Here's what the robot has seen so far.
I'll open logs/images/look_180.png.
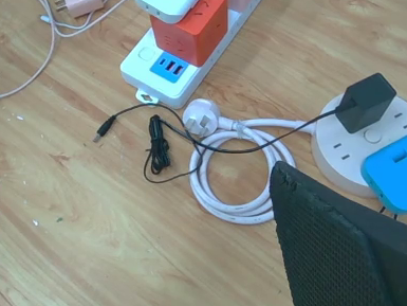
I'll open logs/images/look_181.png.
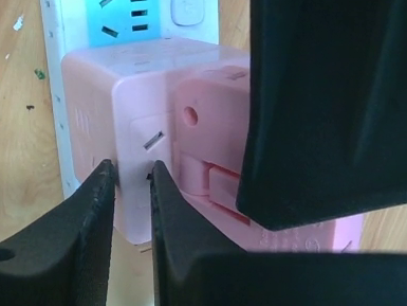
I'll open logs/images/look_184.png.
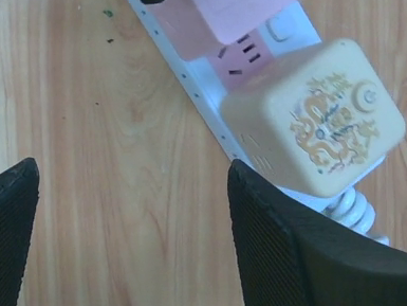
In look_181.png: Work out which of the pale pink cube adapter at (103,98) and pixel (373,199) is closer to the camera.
pixel (373,199)
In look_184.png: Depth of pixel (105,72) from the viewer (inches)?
10.2
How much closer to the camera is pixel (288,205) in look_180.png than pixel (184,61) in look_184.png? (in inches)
4.4
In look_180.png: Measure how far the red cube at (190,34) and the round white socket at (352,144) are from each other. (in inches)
7.1
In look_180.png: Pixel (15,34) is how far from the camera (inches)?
21.4
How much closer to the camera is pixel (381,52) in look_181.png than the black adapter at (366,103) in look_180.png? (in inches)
12.7
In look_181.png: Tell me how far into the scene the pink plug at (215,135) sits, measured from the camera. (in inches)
5.3
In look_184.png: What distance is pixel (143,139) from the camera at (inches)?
10.6
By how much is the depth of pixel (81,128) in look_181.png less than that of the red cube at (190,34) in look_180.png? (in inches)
10.2
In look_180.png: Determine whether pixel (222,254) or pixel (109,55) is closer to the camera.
pixel (222,254)
